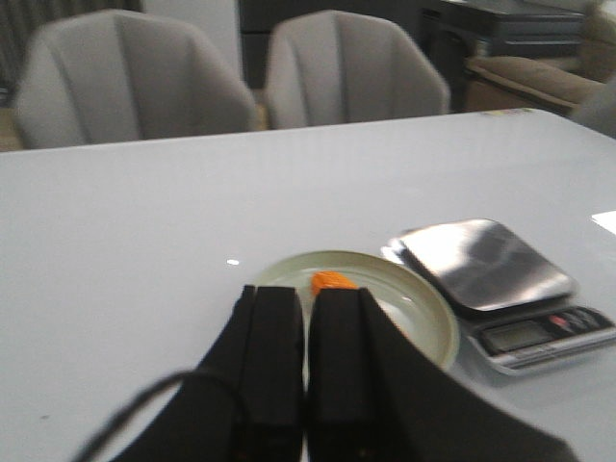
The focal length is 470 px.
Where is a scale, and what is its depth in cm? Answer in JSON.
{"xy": [507, 295], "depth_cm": 45.6}
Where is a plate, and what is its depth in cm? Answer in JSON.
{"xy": [414, 305], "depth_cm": 47.4}
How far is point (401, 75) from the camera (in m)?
1.237
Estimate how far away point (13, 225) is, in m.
0.611
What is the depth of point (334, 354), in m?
0.088
